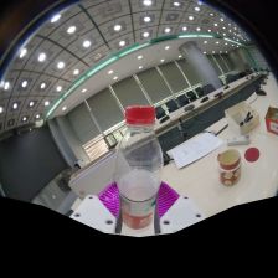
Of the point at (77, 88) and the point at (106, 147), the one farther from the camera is the point at (106, 147).
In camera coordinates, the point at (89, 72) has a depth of 8.6 ft.
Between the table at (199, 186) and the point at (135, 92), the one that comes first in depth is the table at (199, 186).
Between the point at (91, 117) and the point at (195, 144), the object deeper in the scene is the point at (91, 117).
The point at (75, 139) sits 14.8 ft from the camera.
